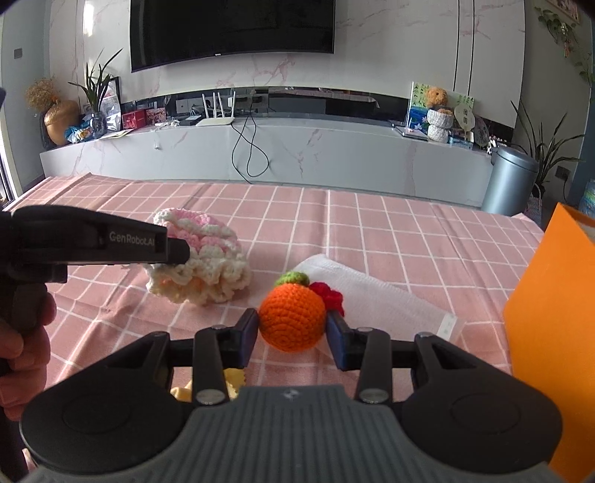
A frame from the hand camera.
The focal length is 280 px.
The orange crochet ball and the white folded cloth differ in depth, and the closer of them is the orange crochet ball.
The orange crochet ball has a width of 3.0 centimetres.
